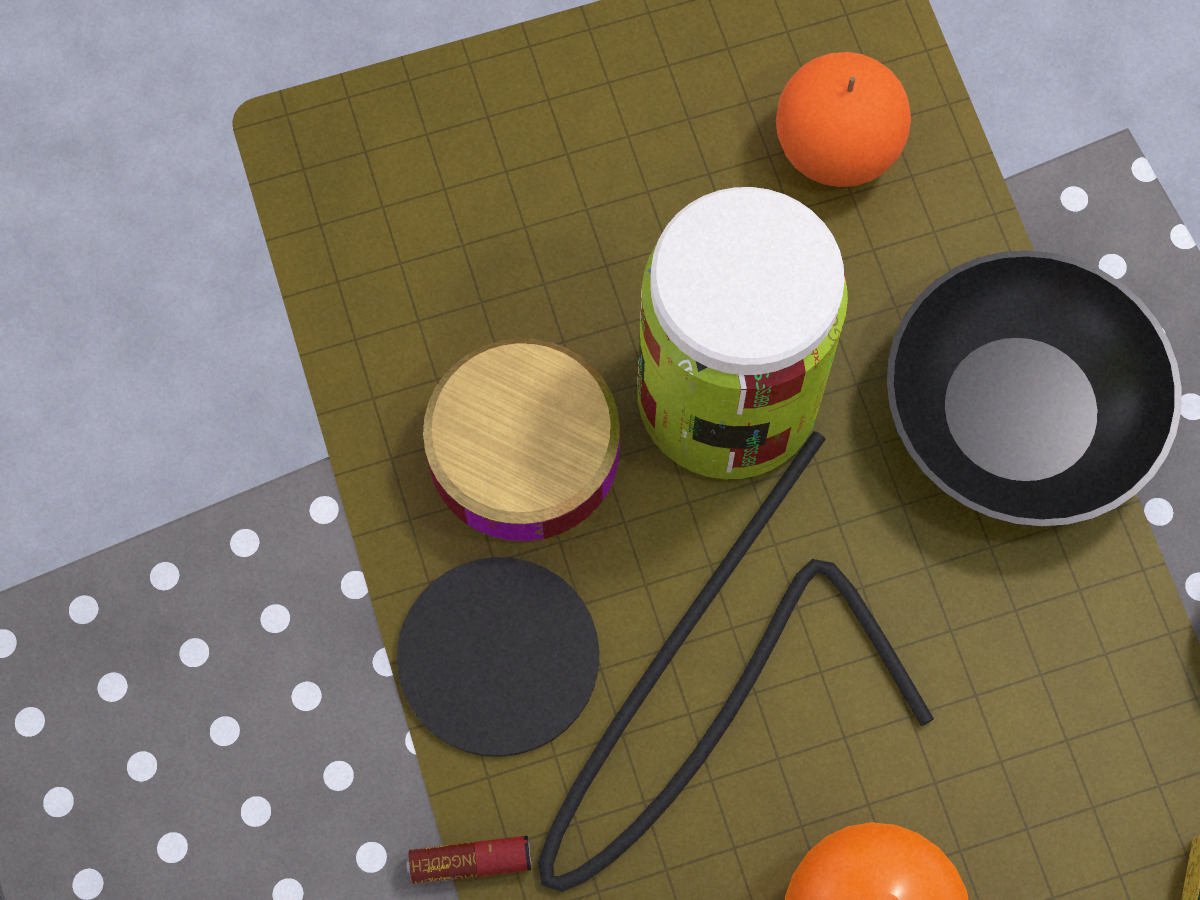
The depth of the bowl at (1034, 388) is 37.2 inches.
The depth of the coaster at (498, 656) is 35.7 inches.
Between the spot at (167, 254) and the battery at (469, 860), the object deeper in the scene is the spot at (167, 254).
The depth at the can at (522, 439) is 35.6 inches.
Relative to the camera, the spot at (365, 464) sits at a depth of 36.9 inches.
The segment joining the battery at (469, 860) and the spot at (514, 395) has a length of 7.8 inches.
The direct distance between the bowl at (1034, 388) and the coaster at (498, 656) works out to 10.6 inches.
